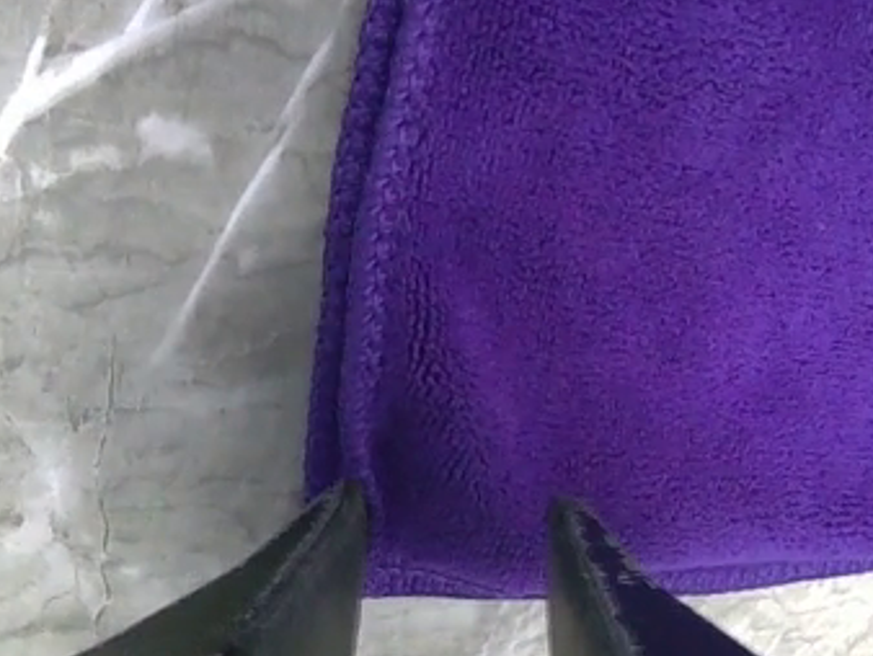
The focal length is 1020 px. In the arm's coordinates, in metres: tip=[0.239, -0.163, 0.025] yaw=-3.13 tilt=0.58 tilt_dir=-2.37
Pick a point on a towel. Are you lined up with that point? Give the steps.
Towel: pixel (825, 200)
Spot straight below the gripper: (428, 481)
Error right in the picture ≈ 0.067 m
Error up in the picture ≈ 0.037 m
Picture right, in the arm's axes = (cos(yaw), sin(yaw)) = (cos(-3.13), sin(-3.13)) = (-1.000, -0.012)
Picture up, in the arm's axes = (-sin(yaw), cos(yaw)) = (0.012, -1.000)
Move = error right · picture right + error up · picture up = 0.067 · (-1.000, -0.012) + 0.037 · (0.012, -1.000) = (-0.067, -0.038) m
New position = tip + move = (0.239, -0.163) + (-0.067, -0.038) = (0.172, -0.201) m
Length of the move = √((-0.067)² + (-0.038)²) = 0.077 m
Lined up (within 0.02 m)? 0.077 ≥ 0.02, so no
